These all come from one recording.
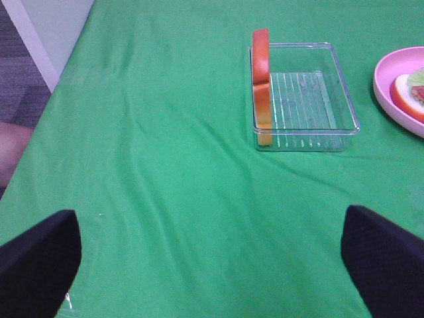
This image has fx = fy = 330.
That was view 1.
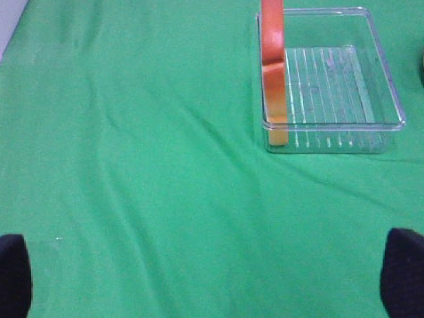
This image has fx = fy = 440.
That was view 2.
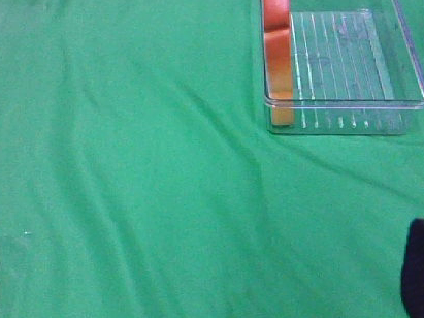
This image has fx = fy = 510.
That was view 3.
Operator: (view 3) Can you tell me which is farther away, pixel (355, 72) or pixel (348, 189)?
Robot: My answer is pixel (355, 72).
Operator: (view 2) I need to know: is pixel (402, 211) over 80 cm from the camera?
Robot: No
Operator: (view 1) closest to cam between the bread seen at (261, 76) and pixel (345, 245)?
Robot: That would be pixel (345, 245).
